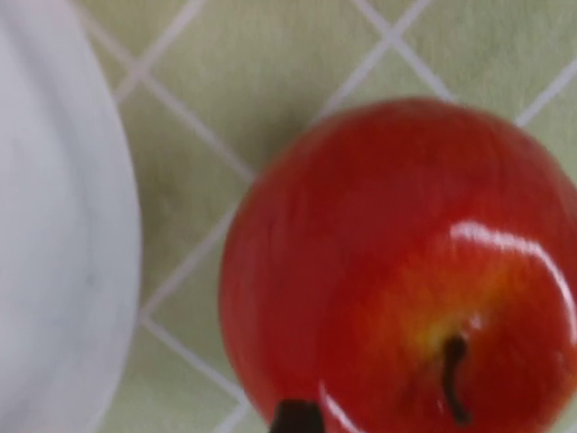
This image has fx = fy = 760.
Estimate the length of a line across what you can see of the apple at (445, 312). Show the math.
True size ≈ 7.3 cm
Endpoints: (262, 174), (565, 404)
Size in the image = √((565 - 262)² + (404 - 174)²) = 380 px
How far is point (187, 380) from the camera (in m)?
0.213
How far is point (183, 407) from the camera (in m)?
0.215
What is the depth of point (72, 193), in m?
0.187
